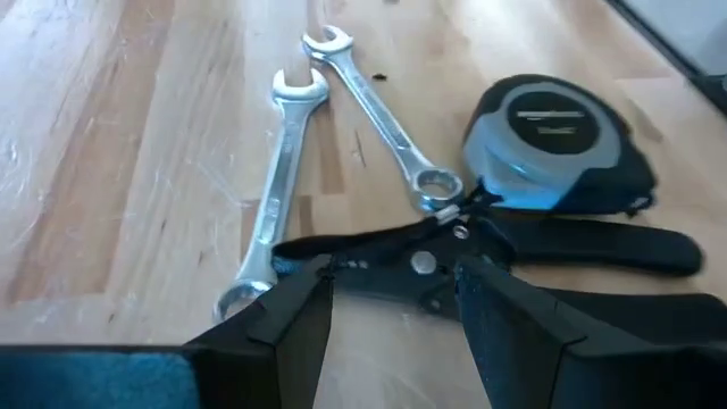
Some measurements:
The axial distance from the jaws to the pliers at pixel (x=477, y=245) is 1.0 in.
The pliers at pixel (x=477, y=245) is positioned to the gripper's right.
